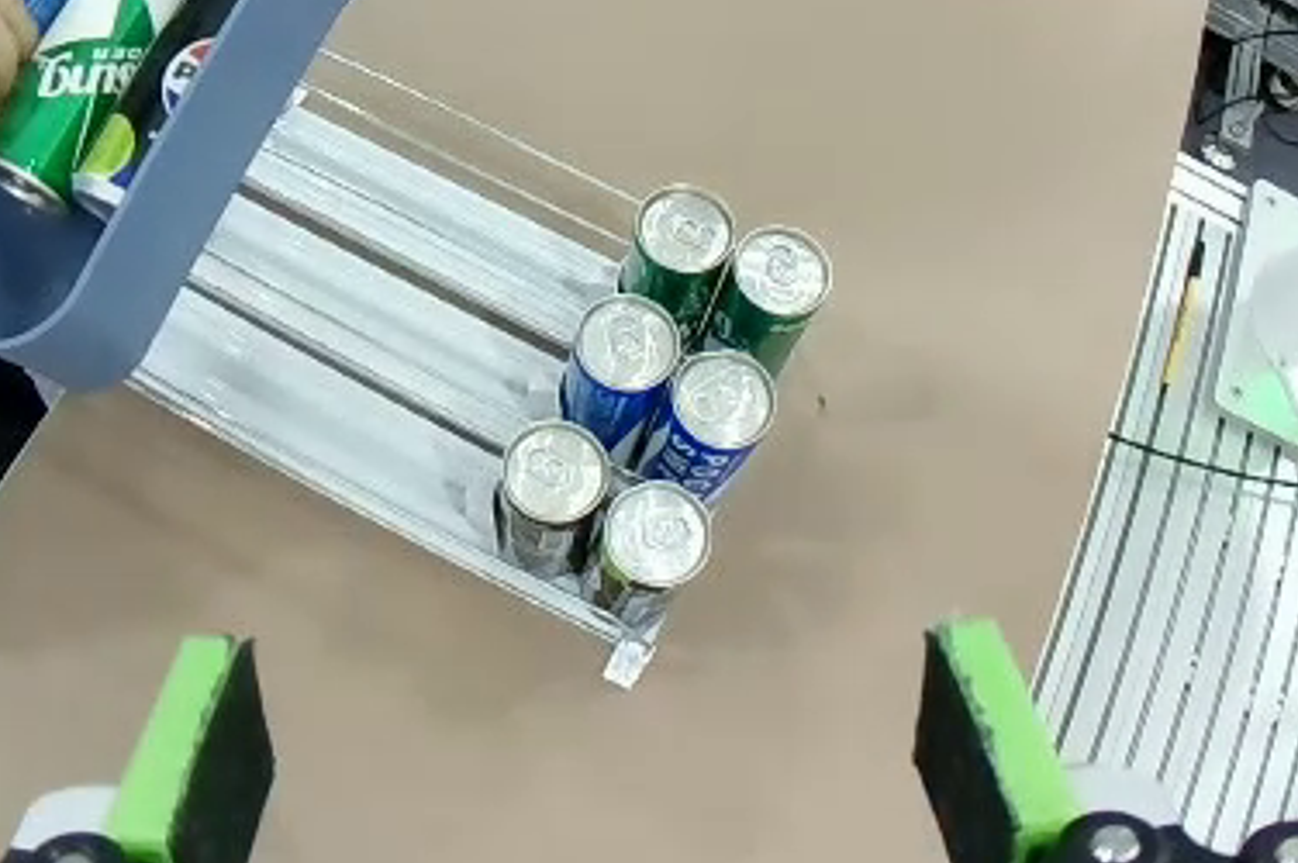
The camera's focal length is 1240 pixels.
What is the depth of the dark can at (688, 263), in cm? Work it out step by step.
Actual span ≈ 4.7 cm
Edge pixels: (632, 246), (721, 273)
Span in pixels = √((721 - 632)² + (273 - 246)²) = 93 px
Depth = focal length · actual span / span in pixels = 1240 · 4.7 / 93 = 62.7 cm
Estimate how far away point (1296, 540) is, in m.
0.890
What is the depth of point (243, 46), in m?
0.510
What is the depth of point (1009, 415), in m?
0.767
